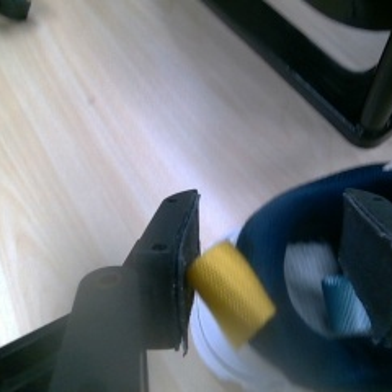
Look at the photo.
Question: Depth to the spot at pixel (4, 273), please. Roughly is fine. Answer in a sentence.
Answer: The z-distance from the camera to the spot at pixel (4, 273) is 22 cm.

Question: Would you say the spot at pixel (240, 28) lies more than 60 cm from where the camera is? True or false?
Answer: False

Question: Looking at this photo, what's the depth of the spot at pixel (319, 116)? Roughly is fine. Answer in a sentence.
Answer: Relative to the camera, the spot at pixel (319, 116) sits at a depth of 21 cm.

Question: Estimate, in the real 3D scene, the distance from the spot at pixel (139, 179) to the spot at pixel (240, 28). Roughly is fine. Answer in a sentence.
Answer: Taking depth into account, the spot at pixel (139, 179) and the spot at pixel (240, 28) are 12 cm apart.

Question: depth from camera for the spot at pixel (224, 30)
Roughly is fine. Answer in a sentence.
Answer: The spot at pixel (224, 30) has a depth from the camera of 25 cm.

Question: Tell me how far it is between the spot at pixel (4, 273) and the spot at pixel (93, 298). Roughly is fine. Answer in a sentence.
Answer: A straight line from the spot at pixel (4, 273) to the spot at pixel (93, 298) would be 18 cm long.

